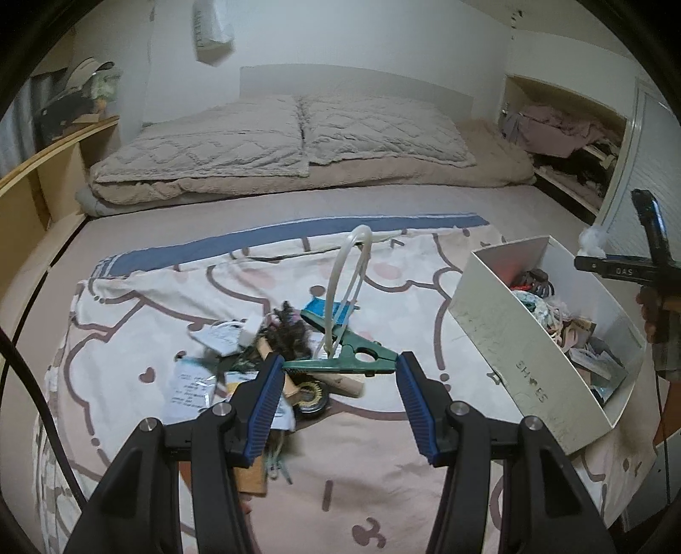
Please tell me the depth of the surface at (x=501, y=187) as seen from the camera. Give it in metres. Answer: It's about 0.902 metres away.
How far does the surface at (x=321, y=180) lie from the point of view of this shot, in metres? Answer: Roughly 0.717 metres.
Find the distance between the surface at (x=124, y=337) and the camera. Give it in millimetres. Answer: The depth is 294 millimetres.
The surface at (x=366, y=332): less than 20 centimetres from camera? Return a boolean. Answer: false
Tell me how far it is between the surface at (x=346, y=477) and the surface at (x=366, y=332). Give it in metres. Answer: Best guess: 0.192 metres.
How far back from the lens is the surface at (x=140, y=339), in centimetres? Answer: Somewhere near 30.1 centimetres.
